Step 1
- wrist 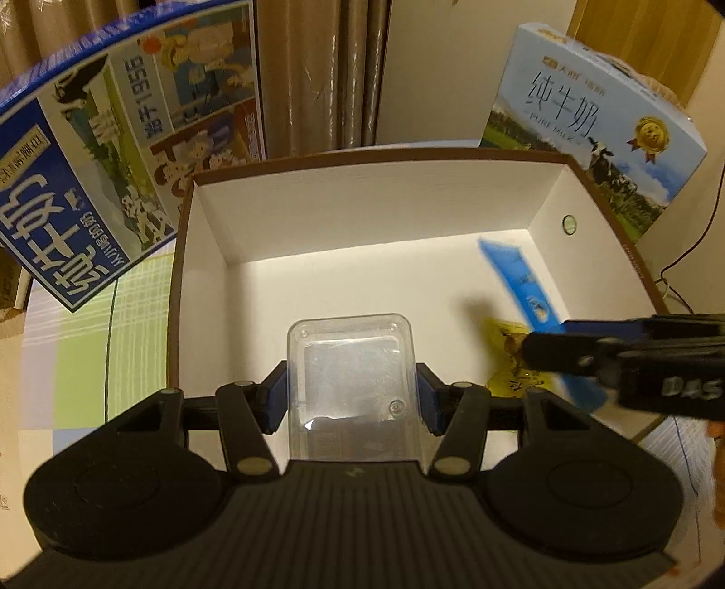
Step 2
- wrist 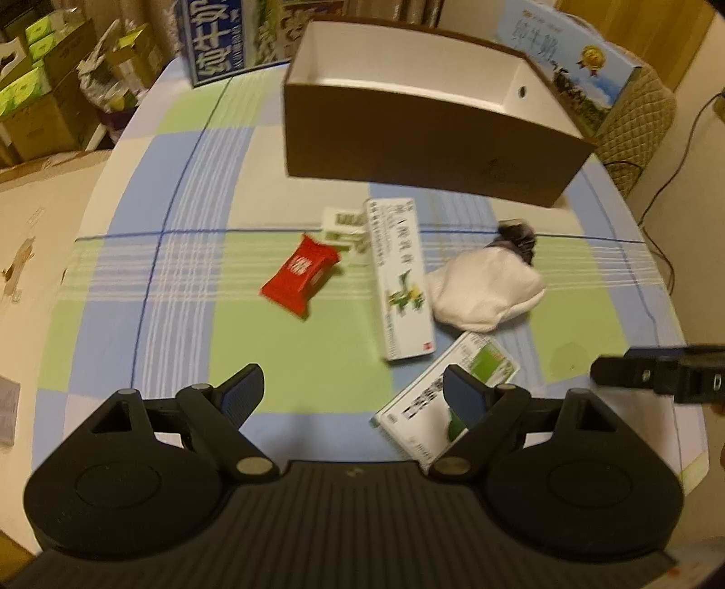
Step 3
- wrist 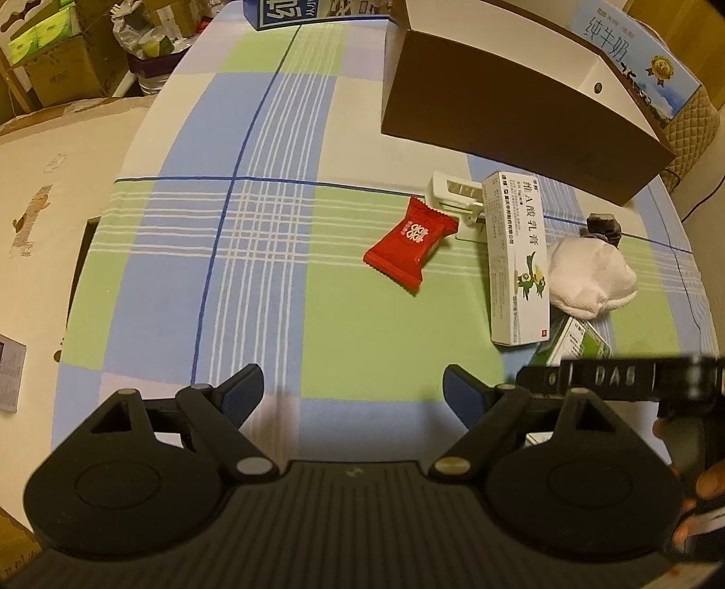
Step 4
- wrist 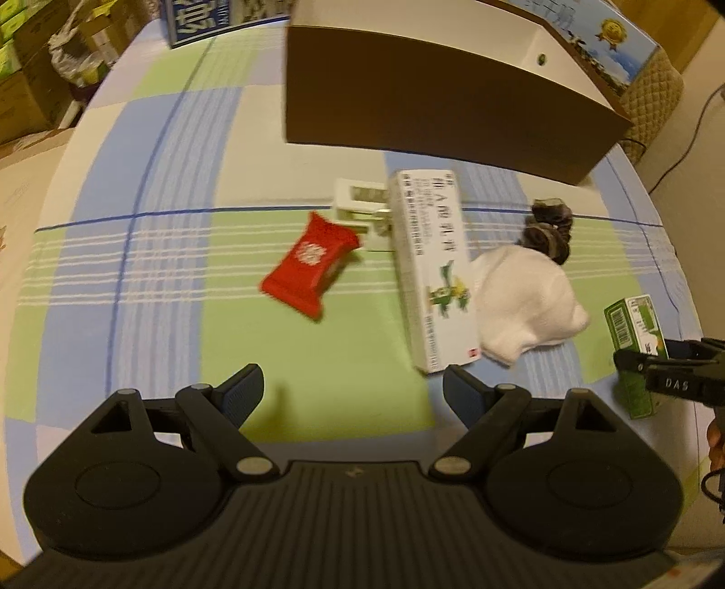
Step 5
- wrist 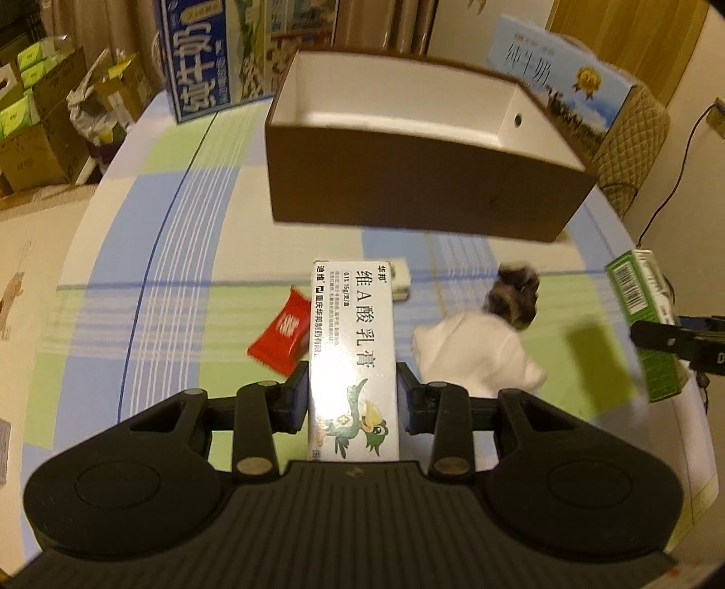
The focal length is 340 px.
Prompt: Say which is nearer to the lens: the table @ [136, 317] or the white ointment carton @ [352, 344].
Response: The white ointment carton.

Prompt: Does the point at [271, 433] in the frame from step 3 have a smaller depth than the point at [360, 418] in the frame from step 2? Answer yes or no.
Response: Yes.

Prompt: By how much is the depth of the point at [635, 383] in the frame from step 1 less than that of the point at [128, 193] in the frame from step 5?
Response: 25.6 cm.

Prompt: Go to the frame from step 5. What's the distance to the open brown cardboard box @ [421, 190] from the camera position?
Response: 30.6 cm.

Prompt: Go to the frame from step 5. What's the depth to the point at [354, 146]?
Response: 26.3 cm.

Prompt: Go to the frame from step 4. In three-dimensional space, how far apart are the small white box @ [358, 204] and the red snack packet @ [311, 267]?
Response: 6.1 cm.

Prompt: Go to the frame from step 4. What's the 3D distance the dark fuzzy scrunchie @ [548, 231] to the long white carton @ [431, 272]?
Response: 12.6 cm.

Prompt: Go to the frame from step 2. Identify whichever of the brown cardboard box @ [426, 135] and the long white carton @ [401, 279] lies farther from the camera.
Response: The brown cardboard box.

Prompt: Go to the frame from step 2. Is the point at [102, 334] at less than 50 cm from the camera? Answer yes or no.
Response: Yes.

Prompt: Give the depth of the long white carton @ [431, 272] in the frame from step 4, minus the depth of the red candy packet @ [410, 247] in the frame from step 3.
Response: -4.1 cm.

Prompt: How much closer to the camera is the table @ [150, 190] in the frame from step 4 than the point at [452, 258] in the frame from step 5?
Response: 9.9 cm.

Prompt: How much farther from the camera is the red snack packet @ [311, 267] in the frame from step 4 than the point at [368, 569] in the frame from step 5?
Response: 17.9 cm.

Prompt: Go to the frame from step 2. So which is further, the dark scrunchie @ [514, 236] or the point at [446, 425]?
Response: The dark scrunchie @ [514, 236].

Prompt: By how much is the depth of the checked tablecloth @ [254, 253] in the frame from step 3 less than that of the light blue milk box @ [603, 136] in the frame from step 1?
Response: 5.2 cm.

